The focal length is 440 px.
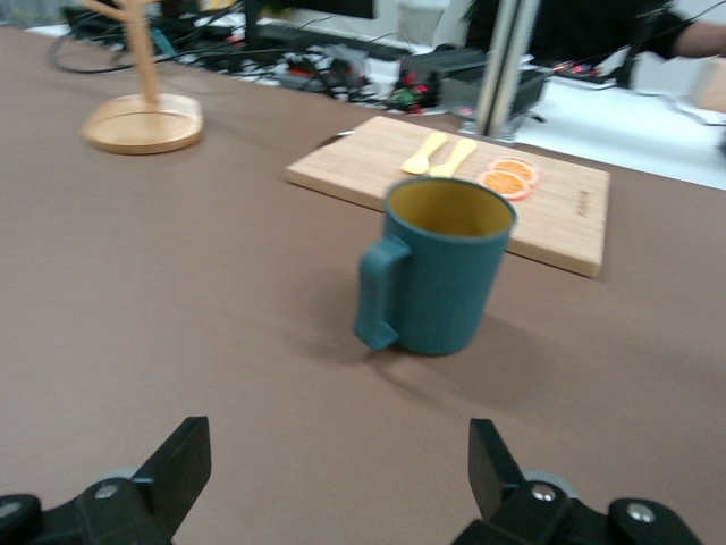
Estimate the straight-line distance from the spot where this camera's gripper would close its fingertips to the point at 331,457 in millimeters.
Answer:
80

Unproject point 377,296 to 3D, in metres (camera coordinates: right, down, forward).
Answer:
(0.006, 0.011, 0.256)

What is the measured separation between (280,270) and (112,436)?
170mm

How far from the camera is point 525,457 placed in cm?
24.5

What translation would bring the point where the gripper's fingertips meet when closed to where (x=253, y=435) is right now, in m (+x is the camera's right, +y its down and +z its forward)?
(-0.052, 0.025, 0.078)

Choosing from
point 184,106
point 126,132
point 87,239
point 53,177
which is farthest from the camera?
point 184,106

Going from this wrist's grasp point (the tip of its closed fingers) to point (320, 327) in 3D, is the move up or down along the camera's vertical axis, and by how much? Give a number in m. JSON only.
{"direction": "up", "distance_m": 0.026}

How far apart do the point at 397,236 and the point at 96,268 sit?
24.9 centimetres

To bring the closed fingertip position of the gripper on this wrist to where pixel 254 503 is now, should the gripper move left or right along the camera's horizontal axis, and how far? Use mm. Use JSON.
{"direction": "left", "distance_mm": 44}

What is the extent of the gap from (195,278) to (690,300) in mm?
416

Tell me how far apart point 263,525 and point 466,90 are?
0.724m

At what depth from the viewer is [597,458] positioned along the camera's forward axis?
248 millimetres

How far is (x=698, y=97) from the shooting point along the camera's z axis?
1.008 meters

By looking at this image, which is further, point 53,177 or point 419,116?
point 419,116

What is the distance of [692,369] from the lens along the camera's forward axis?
0.311 meters

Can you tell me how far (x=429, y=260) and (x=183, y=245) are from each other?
0.234 meters

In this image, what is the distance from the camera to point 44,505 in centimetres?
20.3

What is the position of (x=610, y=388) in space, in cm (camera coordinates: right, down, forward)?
(16.2, 7.4, 29.0)

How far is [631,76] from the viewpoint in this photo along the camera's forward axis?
1096mm

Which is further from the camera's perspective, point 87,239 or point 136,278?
point 87,239

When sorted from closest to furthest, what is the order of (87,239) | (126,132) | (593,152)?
(87,239) < (126,132) < (593,152)

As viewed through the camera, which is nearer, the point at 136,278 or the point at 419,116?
the point at 136,278

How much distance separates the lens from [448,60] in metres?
0.861

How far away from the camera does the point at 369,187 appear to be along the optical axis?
1.521 feet

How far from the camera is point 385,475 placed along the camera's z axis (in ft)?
0.755

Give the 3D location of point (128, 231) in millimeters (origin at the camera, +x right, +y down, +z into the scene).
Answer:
(-213, -41, 391)

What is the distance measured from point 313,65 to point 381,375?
0.682 meters
